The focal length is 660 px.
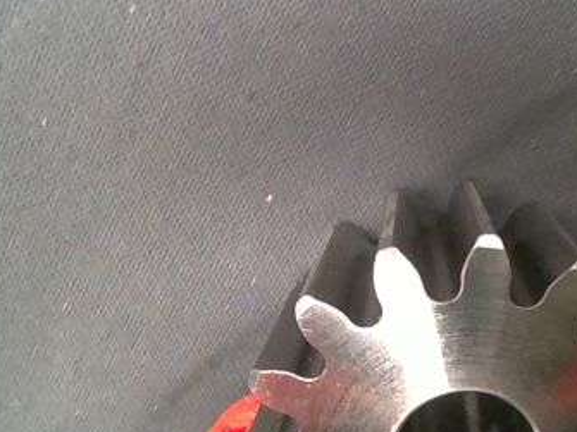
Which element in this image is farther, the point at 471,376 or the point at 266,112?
the point at 266,112

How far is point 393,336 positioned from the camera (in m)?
0.068

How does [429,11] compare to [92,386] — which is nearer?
[429,11]

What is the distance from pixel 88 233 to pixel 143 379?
0.090 feet

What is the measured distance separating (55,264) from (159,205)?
20 millimetres

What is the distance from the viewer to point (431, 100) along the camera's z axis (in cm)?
9.5

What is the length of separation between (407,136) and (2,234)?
2.57 inches

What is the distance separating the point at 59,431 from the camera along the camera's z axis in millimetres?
125

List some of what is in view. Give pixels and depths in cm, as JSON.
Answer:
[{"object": "larger gear", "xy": [359, 391], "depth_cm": 7.0}]

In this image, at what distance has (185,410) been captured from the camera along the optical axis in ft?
0.392

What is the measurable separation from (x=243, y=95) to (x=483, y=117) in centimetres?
3.5

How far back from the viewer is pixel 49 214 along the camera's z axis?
0.360ft

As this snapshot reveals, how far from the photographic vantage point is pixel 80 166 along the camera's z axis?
106 millimetres

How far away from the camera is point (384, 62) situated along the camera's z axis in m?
0.094

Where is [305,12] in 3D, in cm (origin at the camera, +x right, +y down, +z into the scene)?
(0.3, -2.8, 9.3)

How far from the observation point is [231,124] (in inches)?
3.96

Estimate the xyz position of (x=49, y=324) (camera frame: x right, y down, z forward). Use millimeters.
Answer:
(-39, 18, 117)
